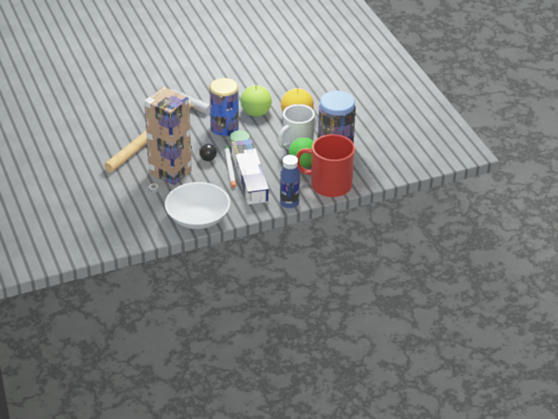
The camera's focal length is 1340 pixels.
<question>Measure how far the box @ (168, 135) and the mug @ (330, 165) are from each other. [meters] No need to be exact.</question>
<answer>~0.4 m</answer>
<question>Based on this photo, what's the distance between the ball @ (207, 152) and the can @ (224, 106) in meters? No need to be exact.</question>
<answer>~0.1 m</answer>
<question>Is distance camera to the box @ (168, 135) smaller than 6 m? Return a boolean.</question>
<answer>true</answer>
